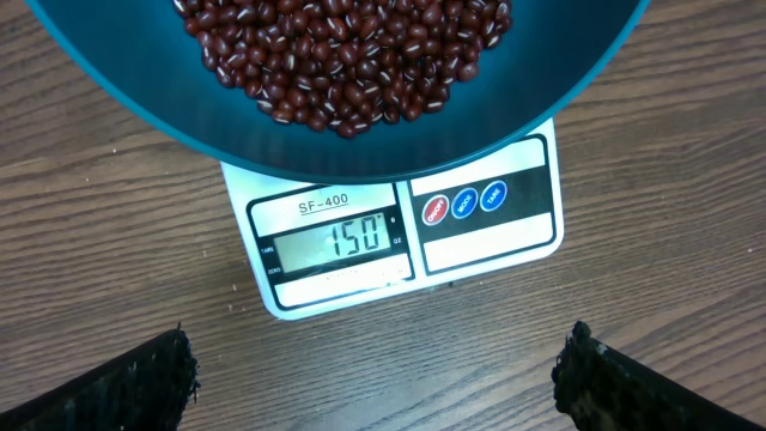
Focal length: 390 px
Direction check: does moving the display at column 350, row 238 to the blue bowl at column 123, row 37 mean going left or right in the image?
Left.
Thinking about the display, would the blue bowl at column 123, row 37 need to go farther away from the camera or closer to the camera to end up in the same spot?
Farther.
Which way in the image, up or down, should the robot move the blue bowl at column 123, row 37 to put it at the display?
Down.
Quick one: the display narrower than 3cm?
Yes.
